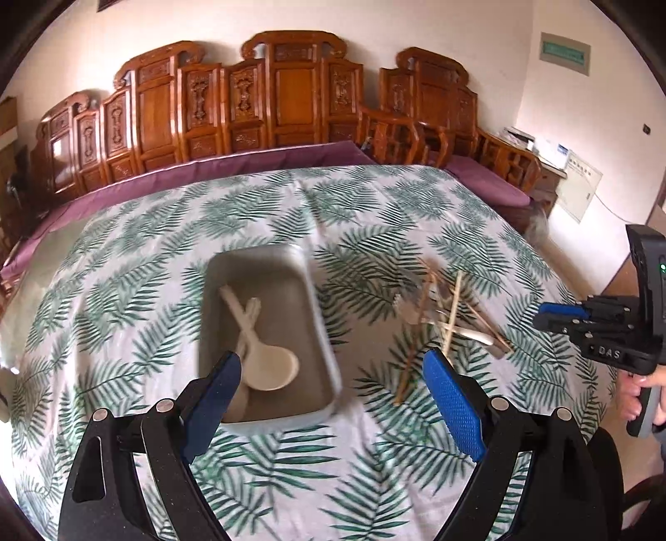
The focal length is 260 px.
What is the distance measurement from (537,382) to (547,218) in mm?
1751

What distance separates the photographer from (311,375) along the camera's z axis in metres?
0.254

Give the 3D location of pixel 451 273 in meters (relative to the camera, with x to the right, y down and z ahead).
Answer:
(0.191, -0.016, 0.382)

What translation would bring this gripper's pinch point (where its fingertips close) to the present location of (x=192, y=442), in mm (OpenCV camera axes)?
(-47, 19, -66)

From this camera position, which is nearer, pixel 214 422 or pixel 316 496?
pixel 214 422

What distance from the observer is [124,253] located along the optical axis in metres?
0.366

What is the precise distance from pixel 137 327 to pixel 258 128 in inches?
43.66

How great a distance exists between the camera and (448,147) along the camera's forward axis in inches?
29.55

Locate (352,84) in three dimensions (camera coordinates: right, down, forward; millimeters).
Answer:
(99, -1005, 1008)

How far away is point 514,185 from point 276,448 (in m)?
1.556

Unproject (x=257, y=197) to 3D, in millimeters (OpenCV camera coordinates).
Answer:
(-159, -182, 506)

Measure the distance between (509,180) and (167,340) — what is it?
161.8 centimetres

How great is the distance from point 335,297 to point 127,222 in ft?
1.680

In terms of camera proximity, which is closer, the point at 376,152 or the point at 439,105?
the point at 376,152

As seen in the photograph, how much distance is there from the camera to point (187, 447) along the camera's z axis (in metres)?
0.061

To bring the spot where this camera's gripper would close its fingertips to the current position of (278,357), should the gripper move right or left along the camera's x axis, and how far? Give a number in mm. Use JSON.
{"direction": "left", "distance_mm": 54}

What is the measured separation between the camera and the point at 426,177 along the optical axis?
66.1 cm

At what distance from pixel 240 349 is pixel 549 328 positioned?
1.038 feet

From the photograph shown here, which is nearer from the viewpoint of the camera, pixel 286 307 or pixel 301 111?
pixel 286 307

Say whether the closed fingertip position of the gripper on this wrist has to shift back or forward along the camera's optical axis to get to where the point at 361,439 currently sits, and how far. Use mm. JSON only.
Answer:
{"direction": "forward", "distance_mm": 80}

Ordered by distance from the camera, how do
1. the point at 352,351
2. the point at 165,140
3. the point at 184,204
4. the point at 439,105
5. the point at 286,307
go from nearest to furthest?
the point at 352,351
the point at 286,307
the point at 184,204
the point at 165,140
the point at 439,105

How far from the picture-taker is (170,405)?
0.070 meters

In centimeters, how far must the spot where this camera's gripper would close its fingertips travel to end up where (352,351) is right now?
15.5

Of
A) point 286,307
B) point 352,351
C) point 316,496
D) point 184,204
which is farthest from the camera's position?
point 184,204

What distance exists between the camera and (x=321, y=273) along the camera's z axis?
0.360 m

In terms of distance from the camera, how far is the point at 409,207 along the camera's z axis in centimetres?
52.0

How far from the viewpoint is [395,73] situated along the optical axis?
3.300 ft
